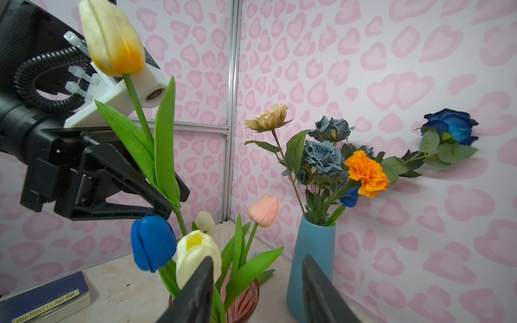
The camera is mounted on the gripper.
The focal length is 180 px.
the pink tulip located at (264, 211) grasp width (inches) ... 1.3
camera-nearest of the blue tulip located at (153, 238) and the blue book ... blue tulip
